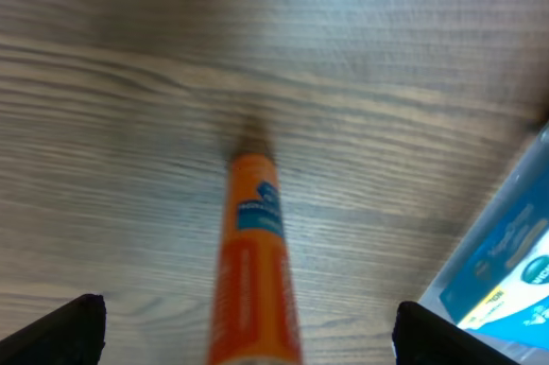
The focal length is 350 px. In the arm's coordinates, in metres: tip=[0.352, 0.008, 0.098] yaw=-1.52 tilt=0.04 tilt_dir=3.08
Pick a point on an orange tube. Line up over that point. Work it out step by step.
Orange tube: pixel (255, 350)
Spot straight below the gripper: (245, 314)
Gap right in the image ≈ 0.003 m
Gap up in the image ≈ 0.002 m
Image right, in the arm's axes = (cos(yaw), sin(yaw)) = (cos(-1.52), sin(-1.52)) = (0.051, -0.999)
Image up, in the arm's axes = (-sin(yaw), cos(yaw)) = (0.999, 0.051)
Move = gap right * image right + gap up * image up = 0.003 * (0.051, -0.999) + 0.002 * (0.999, 0.051) = (0.002, -0.003) m
New position = tip + move = (0.352, 0.008) + (0.002, -0.003) = (0.354, 0.005) m
Distance to move = sqrt(0.002^2 + (-0.003)^2) = 0.004 m
Lined up before the move (within 0.02 m)? 0.004 < 0.02, so yes
